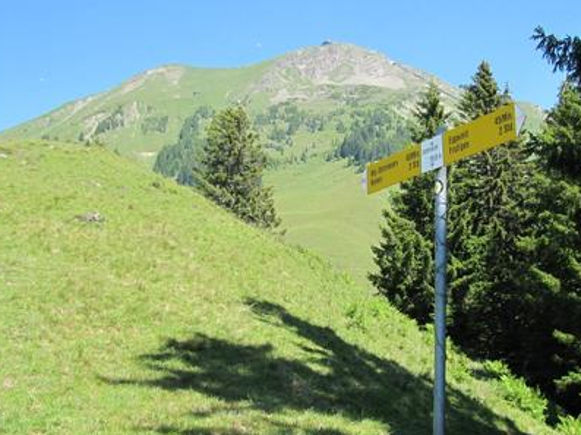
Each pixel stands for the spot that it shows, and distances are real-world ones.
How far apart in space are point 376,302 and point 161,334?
9.23 m

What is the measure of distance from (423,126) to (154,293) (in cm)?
2352

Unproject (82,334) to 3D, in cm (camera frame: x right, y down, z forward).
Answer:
(-386, 220, 1288)

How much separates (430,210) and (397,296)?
4.90 meters

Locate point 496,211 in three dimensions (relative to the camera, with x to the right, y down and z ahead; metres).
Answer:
(11.08, -0.33, 35.26)

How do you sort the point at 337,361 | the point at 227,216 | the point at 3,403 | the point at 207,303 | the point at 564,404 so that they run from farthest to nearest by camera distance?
the point at 227,216 → the point at 564,404 → the point at 207,303 → the point at 337,361 → the point at 3,403

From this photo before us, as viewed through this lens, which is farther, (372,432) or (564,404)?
(564,404)

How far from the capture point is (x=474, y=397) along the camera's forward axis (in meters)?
14.1

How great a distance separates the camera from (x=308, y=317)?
16.8 m

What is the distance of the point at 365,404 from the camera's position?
10.9 metres

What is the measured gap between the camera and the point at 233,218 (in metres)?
27.6

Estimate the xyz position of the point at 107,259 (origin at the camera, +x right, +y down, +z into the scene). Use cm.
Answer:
(-480, 114, 1828)

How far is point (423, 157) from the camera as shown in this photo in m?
5.55

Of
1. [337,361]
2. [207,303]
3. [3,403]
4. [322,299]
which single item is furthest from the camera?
[322,299]

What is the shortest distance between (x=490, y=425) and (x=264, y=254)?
11.8m

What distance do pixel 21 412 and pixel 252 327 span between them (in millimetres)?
6208

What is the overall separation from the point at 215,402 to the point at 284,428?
134 cm

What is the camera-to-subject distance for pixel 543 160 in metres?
7.95

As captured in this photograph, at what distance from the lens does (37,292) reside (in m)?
15.1

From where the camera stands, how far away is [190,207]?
2640 cm

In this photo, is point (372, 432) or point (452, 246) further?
point (452, 246)

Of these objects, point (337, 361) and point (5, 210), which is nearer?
point (337, 361)

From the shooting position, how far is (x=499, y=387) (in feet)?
52.4
